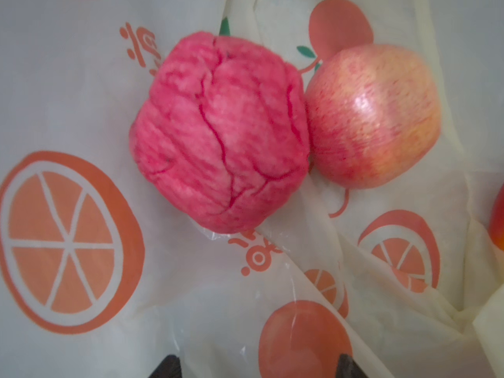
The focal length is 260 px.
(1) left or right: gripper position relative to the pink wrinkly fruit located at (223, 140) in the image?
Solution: right
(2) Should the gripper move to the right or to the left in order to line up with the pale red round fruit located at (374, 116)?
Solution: right
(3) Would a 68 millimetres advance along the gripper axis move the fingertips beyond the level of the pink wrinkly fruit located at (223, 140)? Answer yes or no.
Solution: yes
